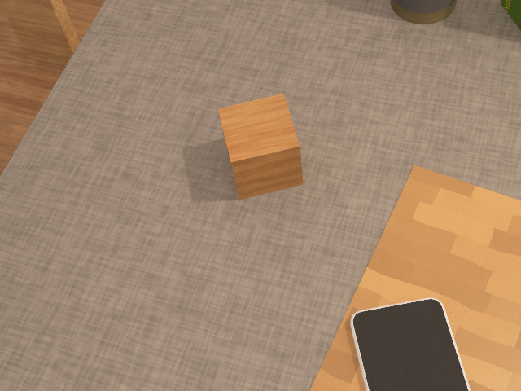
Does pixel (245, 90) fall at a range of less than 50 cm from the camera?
No
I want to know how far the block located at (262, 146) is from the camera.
Looks like 62.1 cm.
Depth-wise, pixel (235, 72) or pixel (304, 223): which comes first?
Pixel (304, 223) is the nearer one.
